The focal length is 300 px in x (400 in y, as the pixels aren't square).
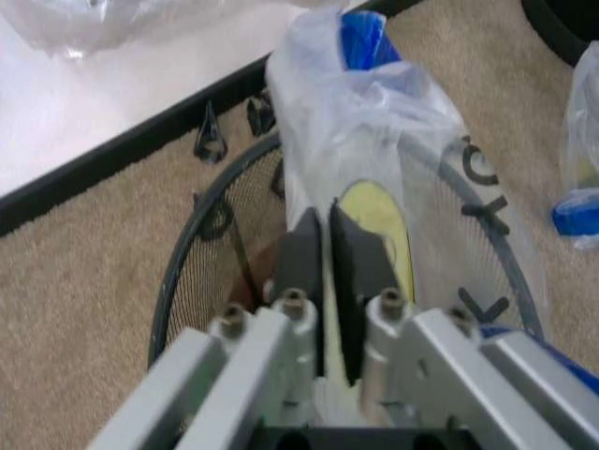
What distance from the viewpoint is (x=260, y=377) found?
0.066 metres

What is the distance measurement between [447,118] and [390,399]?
178 millimetres

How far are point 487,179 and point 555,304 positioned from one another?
37.9 cm

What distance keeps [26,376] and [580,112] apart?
85.7 cm

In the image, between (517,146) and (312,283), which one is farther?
(517,146)

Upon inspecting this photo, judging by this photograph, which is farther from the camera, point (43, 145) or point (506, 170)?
point (506, 170)

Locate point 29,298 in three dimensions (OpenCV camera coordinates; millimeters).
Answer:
(-375, 75, 418)

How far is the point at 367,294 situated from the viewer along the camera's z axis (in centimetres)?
9.3

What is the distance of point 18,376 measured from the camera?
39.0 centimetres

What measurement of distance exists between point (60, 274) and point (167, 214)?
0.158 m

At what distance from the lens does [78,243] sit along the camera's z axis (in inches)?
17.51

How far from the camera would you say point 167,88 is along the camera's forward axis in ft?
1.440

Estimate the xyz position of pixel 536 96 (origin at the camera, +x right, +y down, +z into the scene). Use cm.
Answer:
(46.0, -18.9, 58.3)

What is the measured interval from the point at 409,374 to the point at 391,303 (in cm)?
1.5

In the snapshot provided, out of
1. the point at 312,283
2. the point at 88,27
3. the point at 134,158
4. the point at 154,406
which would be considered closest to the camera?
the point at 154,406

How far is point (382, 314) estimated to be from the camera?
0.284 feet

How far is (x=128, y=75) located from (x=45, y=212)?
8.46 inches

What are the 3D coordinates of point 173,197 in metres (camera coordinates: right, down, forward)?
(-0.197, -0.035, 0.477)

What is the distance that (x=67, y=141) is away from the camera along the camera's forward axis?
0.405 meters

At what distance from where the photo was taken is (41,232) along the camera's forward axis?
44.5 centimetres

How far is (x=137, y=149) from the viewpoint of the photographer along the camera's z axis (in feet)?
1.551

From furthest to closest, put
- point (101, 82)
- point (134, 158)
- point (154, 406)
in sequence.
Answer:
1. point (134, 158)
2. point (101, 82)
3. point (154, 406)

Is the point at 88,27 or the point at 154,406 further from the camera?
the point at 88,27
